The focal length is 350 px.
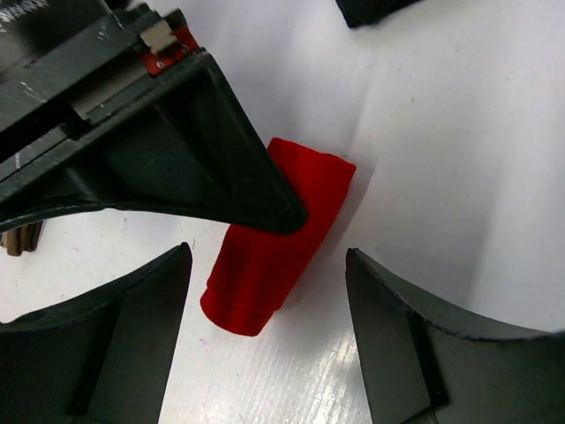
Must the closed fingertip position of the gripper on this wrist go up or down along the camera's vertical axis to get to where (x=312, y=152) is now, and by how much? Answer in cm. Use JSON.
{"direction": "up", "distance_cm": 4.5}

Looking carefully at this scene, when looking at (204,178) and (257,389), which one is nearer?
(204,178)

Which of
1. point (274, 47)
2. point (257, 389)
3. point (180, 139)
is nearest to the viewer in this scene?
point (180, 139)

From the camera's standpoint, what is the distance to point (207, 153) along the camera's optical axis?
13.1 cm

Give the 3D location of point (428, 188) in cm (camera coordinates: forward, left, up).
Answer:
(16.5, -7.0, 1.2)

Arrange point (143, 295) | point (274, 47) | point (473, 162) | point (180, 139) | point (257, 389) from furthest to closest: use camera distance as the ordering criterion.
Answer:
point (274, 47) > point (257, 389) > point (473, 162) > point (180, 139) > point (143, 295)

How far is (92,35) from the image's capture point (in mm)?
103

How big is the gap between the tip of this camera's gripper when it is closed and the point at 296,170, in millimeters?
40

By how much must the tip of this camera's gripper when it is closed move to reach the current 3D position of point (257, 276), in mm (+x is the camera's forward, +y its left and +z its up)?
(8, 5, -10)

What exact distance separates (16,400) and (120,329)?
28 millimetres

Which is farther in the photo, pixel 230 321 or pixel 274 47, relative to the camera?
pixel 274 47

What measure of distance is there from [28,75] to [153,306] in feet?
0.261

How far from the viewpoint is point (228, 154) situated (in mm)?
133

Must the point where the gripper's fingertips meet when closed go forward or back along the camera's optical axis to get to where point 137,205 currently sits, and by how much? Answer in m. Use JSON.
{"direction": "back", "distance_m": 0.019}

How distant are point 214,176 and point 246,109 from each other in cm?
10.1

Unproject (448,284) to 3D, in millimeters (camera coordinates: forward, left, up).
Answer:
(153, -74, -31)

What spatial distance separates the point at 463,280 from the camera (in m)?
0.151

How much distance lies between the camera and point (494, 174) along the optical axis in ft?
0.504

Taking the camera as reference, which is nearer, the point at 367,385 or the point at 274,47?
the point at 367,385

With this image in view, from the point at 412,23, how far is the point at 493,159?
87mm

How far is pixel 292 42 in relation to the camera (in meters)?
0.217

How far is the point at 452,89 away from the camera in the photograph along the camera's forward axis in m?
0.169

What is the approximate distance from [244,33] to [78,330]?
224 millimetres

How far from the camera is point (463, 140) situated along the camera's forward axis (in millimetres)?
162

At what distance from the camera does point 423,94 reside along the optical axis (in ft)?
0.573

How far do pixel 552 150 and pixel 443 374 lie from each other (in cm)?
13.4

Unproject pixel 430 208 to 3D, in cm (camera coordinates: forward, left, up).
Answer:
(16.2, -7.0, 0.3)
